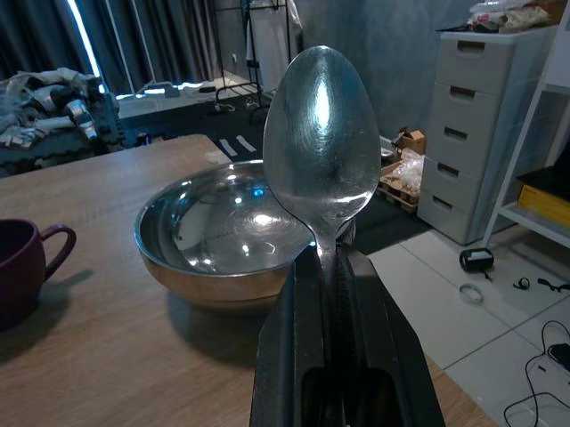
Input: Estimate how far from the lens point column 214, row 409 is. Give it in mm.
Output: 207 millimetres
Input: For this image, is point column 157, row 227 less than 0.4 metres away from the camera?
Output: Yes
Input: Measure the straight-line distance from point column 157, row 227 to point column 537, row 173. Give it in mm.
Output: 1333 millimetres
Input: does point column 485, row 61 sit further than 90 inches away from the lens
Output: No
